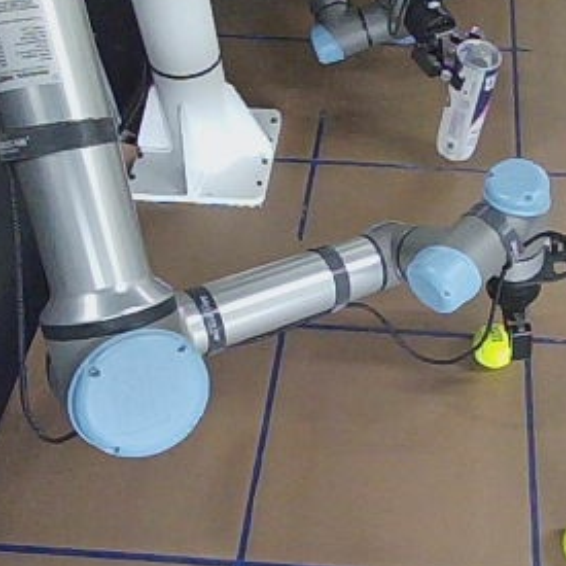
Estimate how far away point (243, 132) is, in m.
1.420
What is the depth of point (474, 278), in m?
0.847
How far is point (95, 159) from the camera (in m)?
0.607
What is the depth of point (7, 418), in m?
1.151
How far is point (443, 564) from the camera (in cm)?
102.5
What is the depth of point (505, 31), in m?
1.747
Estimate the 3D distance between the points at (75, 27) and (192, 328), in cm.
32.2
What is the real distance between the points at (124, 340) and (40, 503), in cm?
57.6
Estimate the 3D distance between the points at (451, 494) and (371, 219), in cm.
55.9
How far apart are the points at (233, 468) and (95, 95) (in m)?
0.626
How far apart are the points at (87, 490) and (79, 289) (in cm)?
54.9
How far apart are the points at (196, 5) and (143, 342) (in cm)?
77.9
